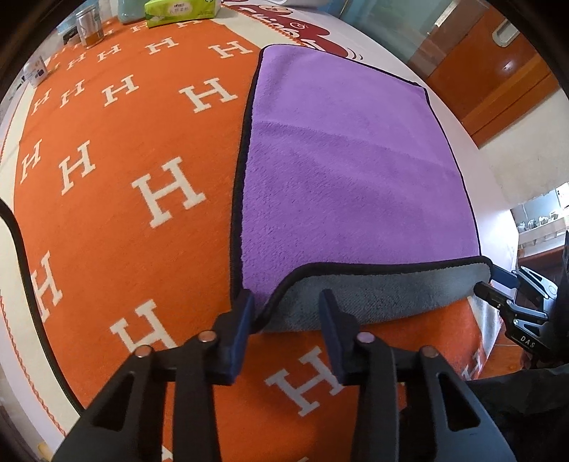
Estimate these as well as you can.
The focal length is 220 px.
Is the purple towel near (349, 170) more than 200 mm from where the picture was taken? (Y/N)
N
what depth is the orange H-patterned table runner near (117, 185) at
The depth at the orange H-patterned table runner near (117, 185) is 132 mm.
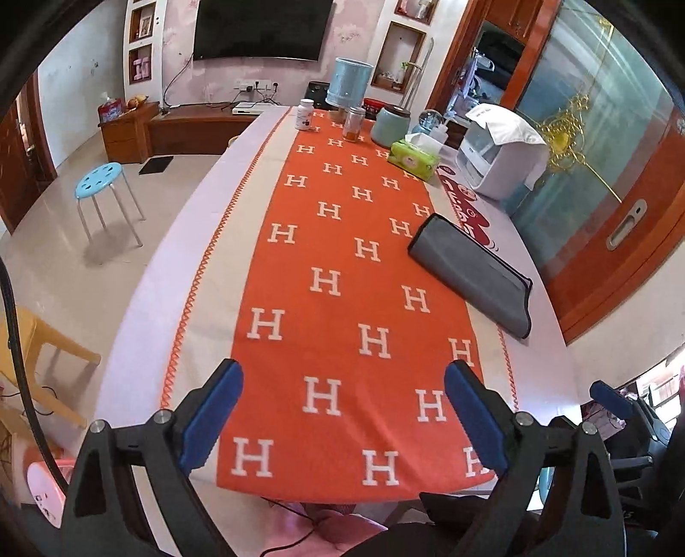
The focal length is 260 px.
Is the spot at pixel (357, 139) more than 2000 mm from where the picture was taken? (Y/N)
N
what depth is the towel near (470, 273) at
The depth at the towel near (470, 273) is 471 mm.
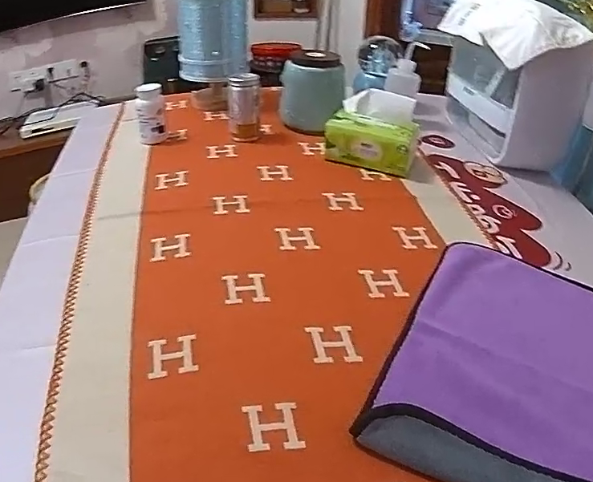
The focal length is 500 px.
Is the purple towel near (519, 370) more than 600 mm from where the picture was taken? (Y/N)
N
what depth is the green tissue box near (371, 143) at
The depth at the green tissue box near (371, 143) is 727 mm.
